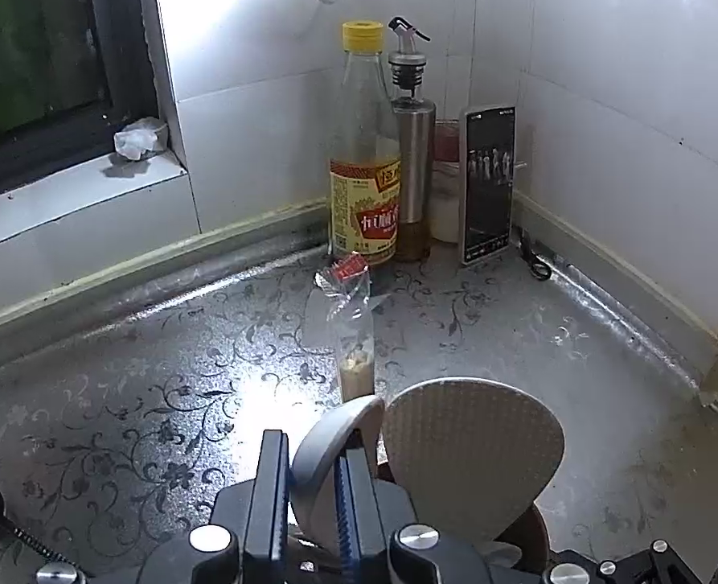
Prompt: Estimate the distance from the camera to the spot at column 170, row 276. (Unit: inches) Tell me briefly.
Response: About 18 inches.

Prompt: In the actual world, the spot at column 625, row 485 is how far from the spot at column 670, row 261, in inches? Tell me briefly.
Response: Somewhere around 8 inches.

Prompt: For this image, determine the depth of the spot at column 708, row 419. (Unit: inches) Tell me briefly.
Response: Roughly 14 inches from the viewpoint.

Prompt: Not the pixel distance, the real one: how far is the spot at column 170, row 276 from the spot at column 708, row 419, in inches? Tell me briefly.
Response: Around 21 inches.

